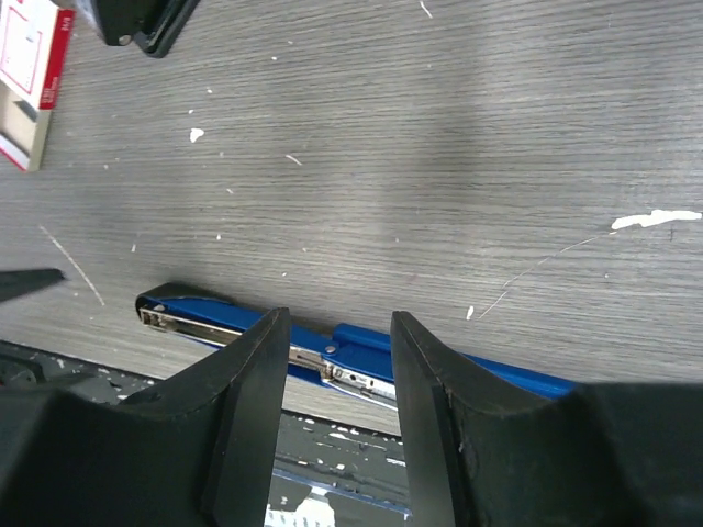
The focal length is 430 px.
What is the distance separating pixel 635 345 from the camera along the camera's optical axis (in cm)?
20.2

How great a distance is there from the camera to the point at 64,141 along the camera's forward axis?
29.4 centimetres

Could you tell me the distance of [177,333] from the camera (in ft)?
0.913

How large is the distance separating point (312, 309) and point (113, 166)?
0.539 feet

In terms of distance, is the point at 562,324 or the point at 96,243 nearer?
the point at 562,324

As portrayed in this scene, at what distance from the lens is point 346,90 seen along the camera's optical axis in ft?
0.685

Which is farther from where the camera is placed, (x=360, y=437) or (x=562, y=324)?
(x=360, y=437)

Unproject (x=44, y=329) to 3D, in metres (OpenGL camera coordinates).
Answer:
(-0.278, -0.057, -0.394)

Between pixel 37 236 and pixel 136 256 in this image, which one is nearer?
pixel 136 256

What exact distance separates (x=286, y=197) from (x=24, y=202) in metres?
0.237

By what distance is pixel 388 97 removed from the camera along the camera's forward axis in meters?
0.202

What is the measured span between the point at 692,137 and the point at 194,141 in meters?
0.241

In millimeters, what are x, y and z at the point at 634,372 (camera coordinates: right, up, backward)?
(140, -51, -207)

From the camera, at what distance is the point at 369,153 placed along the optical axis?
21.6 centimetres

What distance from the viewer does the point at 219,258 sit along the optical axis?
0.280 metres

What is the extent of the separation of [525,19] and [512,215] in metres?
0.081

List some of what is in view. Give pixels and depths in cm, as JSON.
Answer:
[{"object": "staples", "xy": [33, 77], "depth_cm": 26.7}]

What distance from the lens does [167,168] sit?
268mm
